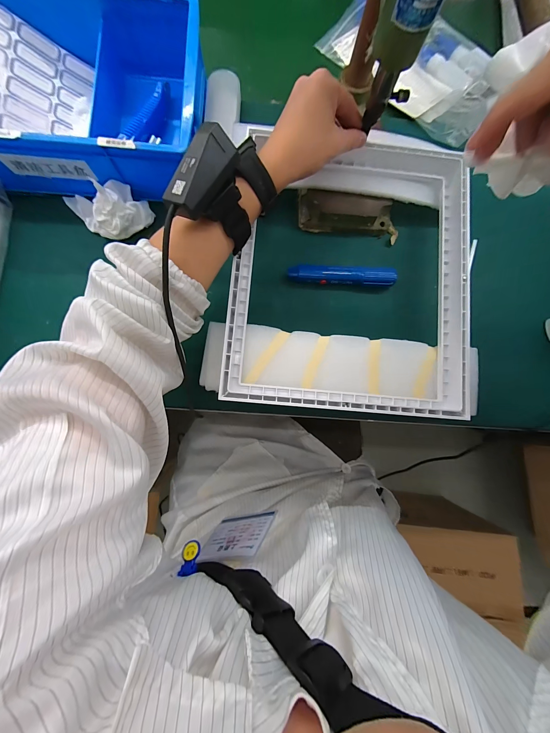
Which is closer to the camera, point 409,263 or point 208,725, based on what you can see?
point 208,725

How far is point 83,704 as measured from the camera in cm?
12.2

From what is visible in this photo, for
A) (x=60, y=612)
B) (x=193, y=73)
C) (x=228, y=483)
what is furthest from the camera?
(x=228, y=483)

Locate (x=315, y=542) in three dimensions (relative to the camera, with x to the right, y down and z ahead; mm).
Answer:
(41, 181, 277)

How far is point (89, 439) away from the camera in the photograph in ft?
0.611

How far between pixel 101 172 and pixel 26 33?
18.9cm

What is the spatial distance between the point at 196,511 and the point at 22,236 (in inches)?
18.57

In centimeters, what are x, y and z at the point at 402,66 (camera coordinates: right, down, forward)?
(11.3, -26.6, 23.9)

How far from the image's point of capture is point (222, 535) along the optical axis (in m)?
0.338

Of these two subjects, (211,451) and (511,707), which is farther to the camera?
(211,451)

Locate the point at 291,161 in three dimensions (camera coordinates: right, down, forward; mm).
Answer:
(16, -200, 264)

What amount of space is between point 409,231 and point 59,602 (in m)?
0.489

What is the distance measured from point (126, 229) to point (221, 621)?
0.413 metres

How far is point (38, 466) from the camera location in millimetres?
164

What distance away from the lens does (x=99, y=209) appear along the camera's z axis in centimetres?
32.4

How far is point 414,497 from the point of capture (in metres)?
1.011

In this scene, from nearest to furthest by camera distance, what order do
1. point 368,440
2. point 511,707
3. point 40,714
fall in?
1. point 40,714
2. point 511,707
3. point 368,440

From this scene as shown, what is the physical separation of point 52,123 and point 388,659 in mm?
628

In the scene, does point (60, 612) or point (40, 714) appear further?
point (60, 612)

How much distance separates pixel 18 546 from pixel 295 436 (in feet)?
1.451

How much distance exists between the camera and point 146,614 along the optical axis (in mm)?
175

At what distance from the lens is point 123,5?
1.067ft

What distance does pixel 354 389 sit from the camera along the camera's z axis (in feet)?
1.044
